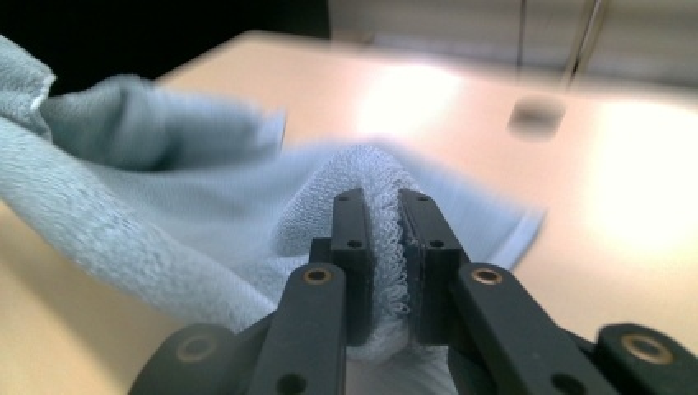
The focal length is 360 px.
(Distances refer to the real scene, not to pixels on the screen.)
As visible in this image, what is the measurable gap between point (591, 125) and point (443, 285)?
0.381m

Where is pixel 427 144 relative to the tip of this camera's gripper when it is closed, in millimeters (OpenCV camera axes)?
(75, -63, 269)

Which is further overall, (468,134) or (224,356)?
(468,134)

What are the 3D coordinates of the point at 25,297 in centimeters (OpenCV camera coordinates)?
(-28.0, 8.7, 30.9)

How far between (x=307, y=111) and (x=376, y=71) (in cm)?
13.0

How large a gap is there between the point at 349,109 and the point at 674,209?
33.0cm

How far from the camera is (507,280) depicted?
69 millimetres

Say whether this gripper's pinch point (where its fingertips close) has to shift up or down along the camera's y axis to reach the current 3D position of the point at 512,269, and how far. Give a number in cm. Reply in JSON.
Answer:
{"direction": "down", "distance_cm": 4.6}

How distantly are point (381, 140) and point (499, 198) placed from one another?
14.2 centimetres

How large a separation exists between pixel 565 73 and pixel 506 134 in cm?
122.8

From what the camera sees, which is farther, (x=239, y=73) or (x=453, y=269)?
(x=239, y=73)

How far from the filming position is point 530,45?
132.5 centimetres

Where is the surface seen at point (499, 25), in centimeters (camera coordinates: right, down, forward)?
(56.6, -64.2, 133.1)

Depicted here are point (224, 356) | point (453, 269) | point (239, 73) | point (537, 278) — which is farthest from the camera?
point (239, 73)

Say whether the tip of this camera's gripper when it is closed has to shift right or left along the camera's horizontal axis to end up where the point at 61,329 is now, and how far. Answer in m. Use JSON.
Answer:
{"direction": "left", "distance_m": 0.236}

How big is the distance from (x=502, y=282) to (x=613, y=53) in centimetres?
154.1

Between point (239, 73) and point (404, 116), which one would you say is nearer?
point (404, 116)

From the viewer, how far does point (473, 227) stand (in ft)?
0.897

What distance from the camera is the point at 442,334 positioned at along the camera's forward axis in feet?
0.258

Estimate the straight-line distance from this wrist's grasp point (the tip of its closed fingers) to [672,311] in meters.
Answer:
0.236

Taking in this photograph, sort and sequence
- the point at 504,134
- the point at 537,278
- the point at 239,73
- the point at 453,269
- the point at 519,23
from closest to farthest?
the point at 453,269, the point at 537,278, the point at 504,134, the point at 239,73, the point at 519,23

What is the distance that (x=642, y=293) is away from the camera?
236 millimetres

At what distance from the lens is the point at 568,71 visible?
132.4cm

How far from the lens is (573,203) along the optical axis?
29.7 centimetres

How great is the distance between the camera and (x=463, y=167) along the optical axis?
0.346m

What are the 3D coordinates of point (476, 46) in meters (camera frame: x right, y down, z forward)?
(0.514, -0.602, 1.427)

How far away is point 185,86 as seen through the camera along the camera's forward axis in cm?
57.6
